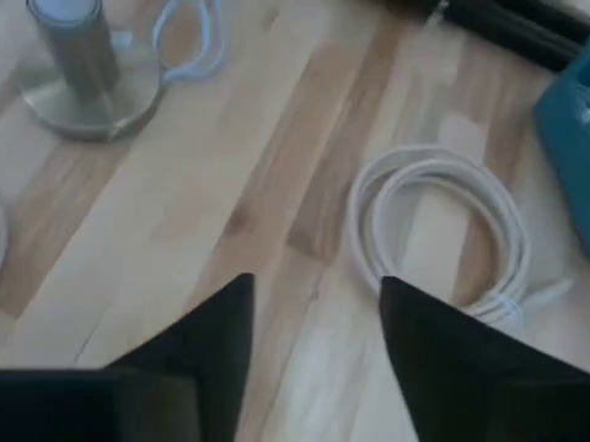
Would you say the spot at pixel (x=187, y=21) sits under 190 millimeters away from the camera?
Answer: no
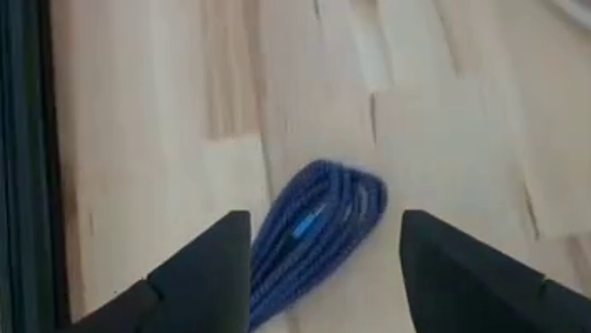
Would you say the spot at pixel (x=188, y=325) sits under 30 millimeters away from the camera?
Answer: no
